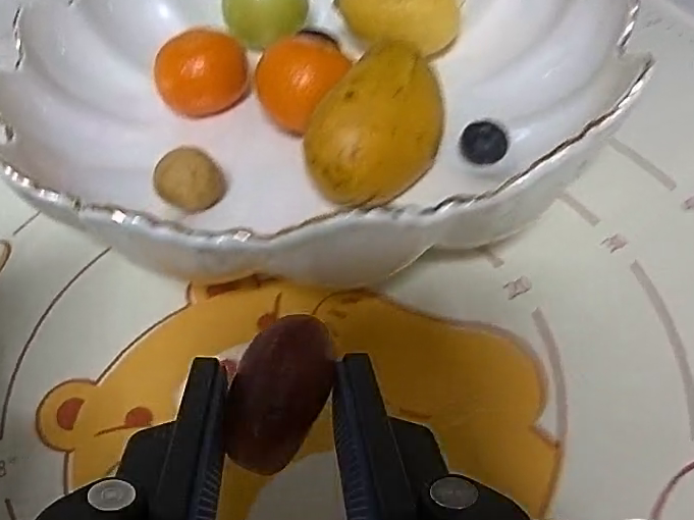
[request] Do you know how wide the dark red date seen at (277, 398) is? In centimetres, please. No need to be exact.
[reply] 2
[request] Quick question, how long is the dark red date seen at (277, 398)? In centimetres, please. No need to be exact.
[reply] 3
[request] How much distance separates the camera from the dark berry seen at (481, 140)? In centimetres, please. No need to be exact.
[reply] 25
[request] Of the dark red date seen at (277, 398) and the white scalloped bowl seen at (537, 57), which sits deeper in the scene?
[reply] white scalloped bowl
